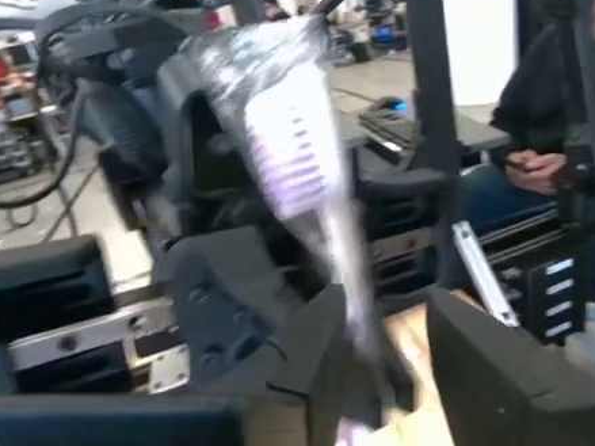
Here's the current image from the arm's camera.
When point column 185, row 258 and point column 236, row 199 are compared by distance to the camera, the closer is point column 185, row 258.
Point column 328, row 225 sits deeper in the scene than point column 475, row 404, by 6 cm.
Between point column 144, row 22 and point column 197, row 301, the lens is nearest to point column 197, row 301.
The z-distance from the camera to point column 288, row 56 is 14 cm.
